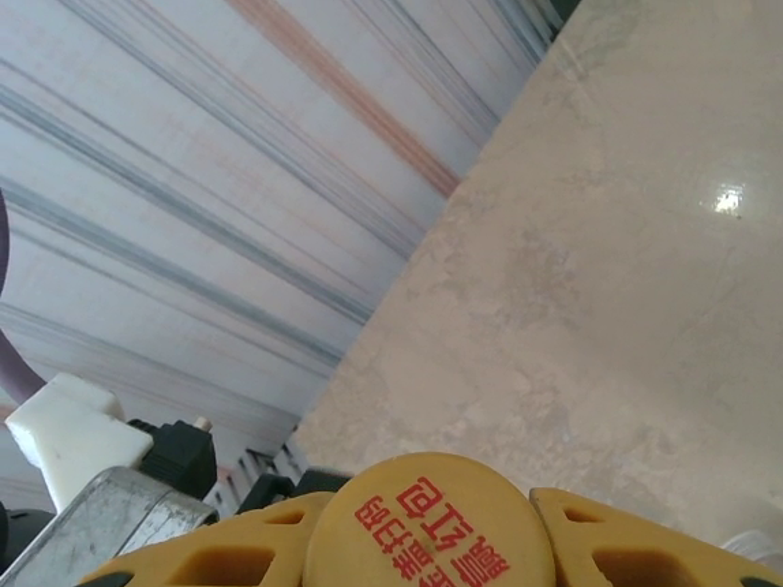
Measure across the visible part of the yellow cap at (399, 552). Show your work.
Actual size ≈ 3.1 cm
Edges: (307, 552), (551, 552)
Size in the image = 551 - 307 = 244 px
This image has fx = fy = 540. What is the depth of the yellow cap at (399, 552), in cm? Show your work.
Depth = focal length * actual size / size in the image = 540 * 3.1 / 244 = 6.9 cm
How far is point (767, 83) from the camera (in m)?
0.469
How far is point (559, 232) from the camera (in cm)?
55.3
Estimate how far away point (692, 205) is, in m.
0.467
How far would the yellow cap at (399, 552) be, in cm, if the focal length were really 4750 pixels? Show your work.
Depth = focal length * actual size / size in the image = 4750 * 3.1 / 244 = 60.3 cm
